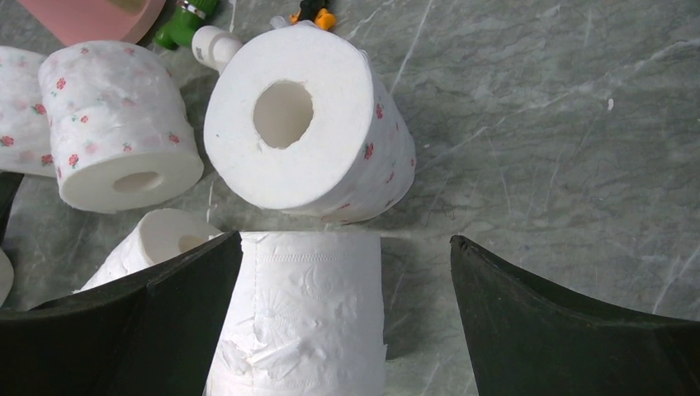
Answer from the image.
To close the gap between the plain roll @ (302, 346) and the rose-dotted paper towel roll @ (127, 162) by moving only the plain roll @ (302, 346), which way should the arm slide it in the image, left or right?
left
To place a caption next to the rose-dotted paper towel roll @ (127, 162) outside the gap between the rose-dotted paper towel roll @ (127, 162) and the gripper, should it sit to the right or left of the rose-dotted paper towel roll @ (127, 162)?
left
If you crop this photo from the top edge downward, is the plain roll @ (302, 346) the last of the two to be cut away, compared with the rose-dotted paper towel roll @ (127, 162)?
yes
